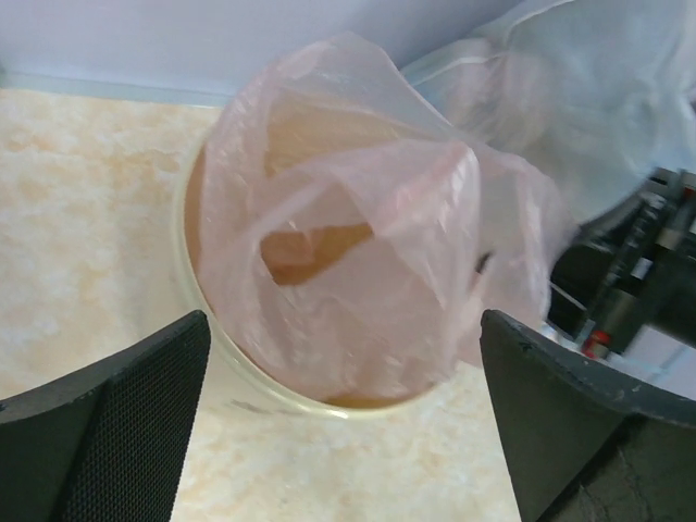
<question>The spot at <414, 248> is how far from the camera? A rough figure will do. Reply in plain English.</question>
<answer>From the lens, the spot at <414, 248> is about 212 millimetres away.</answer>
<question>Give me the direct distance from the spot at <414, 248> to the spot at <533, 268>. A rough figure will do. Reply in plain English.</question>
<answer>Straight-line distance, the spot at <414, 248> to the spot at <533, 268>: 82 millimetres.</answer>
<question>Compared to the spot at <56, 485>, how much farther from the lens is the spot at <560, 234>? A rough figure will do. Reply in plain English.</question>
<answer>In this image, the spot at <560, 234> is behind the spot at <56, 485> by roughly 204 millimetres.</answer>
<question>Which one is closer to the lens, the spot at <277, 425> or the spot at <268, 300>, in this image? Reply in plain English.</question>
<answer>For the spot at <277, 425> versus the spot at <268, 300>, closer to the camera is the spot at <268, 300>.</answer>
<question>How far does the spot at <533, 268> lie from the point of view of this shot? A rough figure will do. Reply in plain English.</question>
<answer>The estimated depth of the spot at <533, 268> from the camera is 254 millimetres.</answer>
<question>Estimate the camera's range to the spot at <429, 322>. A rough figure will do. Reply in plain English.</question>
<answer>From the viewpoint of this photo, the spot at <429, 322> is 240 millimetres away.</answer>
